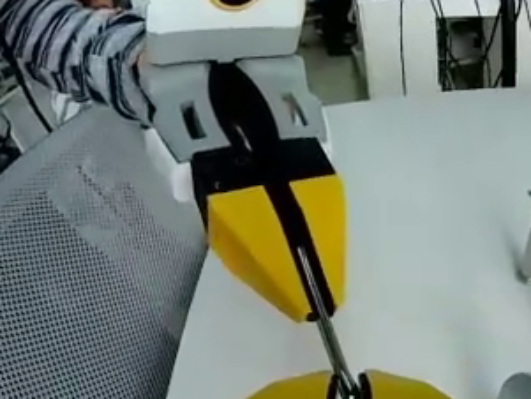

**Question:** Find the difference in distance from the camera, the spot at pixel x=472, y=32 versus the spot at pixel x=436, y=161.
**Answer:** It's 176.2 cm farther away.

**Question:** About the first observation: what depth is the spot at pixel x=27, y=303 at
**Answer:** I'd estimate 20.6 cm.

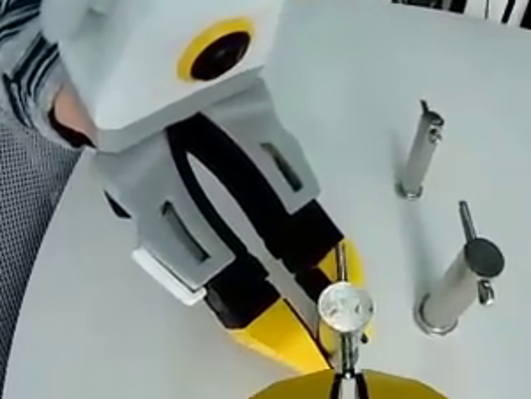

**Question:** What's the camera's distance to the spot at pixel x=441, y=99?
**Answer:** The depth is 30.3 cm.

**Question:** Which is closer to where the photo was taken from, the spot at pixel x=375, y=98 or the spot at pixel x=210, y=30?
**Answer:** The spot at pixel x=210, y=30, it seems.

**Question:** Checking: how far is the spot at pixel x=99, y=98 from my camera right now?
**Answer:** 10.2 cm from the camera.

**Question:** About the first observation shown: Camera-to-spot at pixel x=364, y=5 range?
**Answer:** Roughly 174.8 cm from the viewpoint.

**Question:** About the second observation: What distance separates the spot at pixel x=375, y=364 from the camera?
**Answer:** It's about 16.7 cm away.

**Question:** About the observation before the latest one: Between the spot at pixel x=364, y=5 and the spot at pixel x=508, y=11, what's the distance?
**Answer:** That's roughly 132.5 cm.

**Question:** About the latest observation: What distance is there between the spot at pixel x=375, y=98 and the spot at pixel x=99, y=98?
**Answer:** approx 25.4 cm

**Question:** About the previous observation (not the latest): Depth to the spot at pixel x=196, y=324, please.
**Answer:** 26.1 cm from the camera.

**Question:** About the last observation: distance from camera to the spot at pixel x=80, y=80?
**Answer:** Roughly 10.7 cm.

